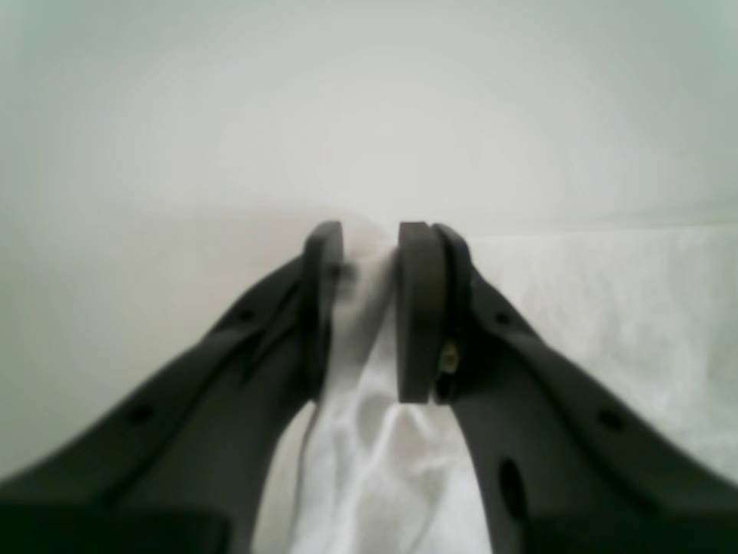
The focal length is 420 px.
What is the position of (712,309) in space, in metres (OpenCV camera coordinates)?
(0.104, 0.010, 0.123)

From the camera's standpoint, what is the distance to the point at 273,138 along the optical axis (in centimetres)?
12.7

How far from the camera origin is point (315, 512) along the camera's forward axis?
0.118 m

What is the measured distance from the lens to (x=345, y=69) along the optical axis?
0.421 ft

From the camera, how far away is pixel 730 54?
129 mm

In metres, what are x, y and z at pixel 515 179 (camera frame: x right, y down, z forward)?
(0.044, -0.029, 0.125)

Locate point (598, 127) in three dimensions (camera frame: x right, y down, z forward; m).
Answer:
(0.070, -0.046, 0.126)

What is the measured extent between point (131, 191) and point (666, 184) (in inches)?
6.35

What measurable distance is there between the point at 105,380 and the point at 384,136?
4.31 inches

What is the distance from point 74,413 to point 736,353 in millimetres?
197

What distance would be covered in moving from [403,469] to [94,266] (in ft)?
0.351

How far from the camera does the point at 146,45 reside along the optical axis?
0.427ft

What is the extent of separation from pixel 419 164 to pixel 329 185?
28mm

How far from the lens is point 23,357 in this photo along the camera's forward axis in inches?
4.86

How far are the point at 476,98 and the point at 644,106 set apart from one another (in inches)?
2.06

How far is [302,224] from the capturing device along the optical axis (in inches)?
4.90

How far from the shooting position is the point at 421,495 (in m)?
0.113

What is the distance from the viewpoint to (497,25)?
0.129m
